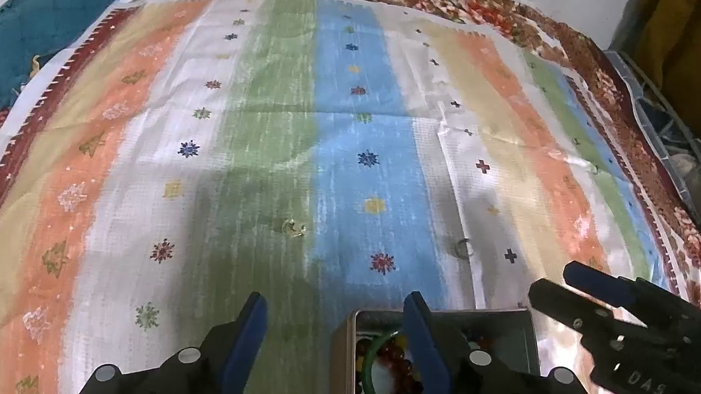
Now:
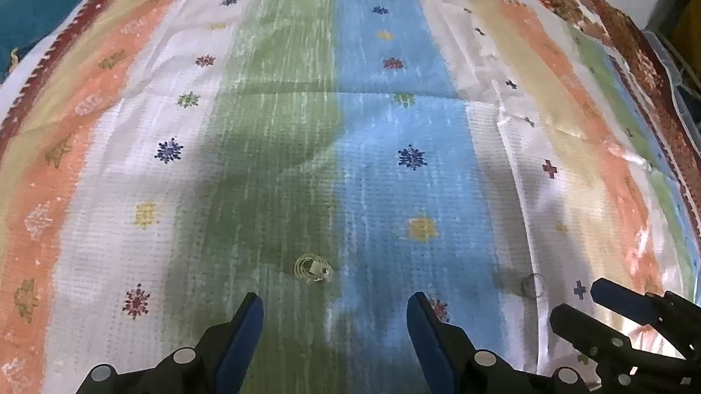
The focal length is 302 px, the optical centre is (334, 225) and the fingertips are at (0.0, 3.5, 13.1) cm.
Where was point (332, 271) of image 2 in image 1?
[308, 230]
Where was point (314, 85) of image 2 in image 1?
[297, 106]
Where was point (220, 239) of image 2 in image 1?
[229, 206]
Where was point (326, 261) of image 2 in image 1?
[304, 223]
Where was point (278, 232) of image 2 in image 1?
[270, 205]
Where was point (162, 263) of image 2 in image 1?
[186, 223]
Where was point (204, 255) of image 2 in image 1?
[218, 216]
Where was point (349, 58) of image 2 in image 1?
[325, 87]
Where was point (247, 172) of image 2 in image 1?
[248, 166]
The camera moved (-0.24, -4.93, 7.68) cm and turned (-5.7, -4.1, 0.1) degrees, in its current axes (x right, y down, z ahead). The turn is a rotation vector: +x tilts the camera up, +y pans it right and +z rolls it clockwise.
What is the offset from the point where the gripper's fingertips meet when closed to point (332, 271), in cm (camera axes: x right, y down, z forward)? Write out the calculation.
In image 1: (308, 230)
Lens distortion: small
With the camera's turn undone = (308, 230) rotated by (5.7, 4.1, -0.1) degrees = (330, 200)
Disparity in y = 200 - 271 = -71 px
Pixels from centre = 200 - 225 = -25 px
Depth = (focal length * move down - pixels from centre * move ahead) / disparity = (302 * (-4.93) - (-25) * 7.68) / (-71) = (-1488.86 - (-192)) / (-71) = -1296.86 / (-71) = 18.3 cm
Right of the camera = (x - centre x) * depth / focal length = (332 - 334) * 18.3 / 302 = -0.1 cm
Down from the camera = (y - centre y) * depth / focal length = (271 - 225) * 18.3 / 302 = 2.8 cm
From the fingertips = (right, down, depth) - fingertips = (-0.1, 2.8, 18.3) - (0.0, 3.5, 13.1) = (-0.1, -0.7, 5.2) cm
Between the fingers? no
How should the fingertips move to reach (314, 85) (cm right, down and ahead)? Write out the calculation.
In image 1: (297, 106)
Lens distortion: too large to triangulate
Depth: about 24.3 cm
Right of the camera: about -1.7 cm
Down from the camera: about -12.3 cm
From the fingertips = (right, down, depth) - fingertips = (-1.7, -12.3, 24.3) - (0.0, 3.5, 13.1) = (-1.7, -15.8, 11.2) cm
Between the fingers? no
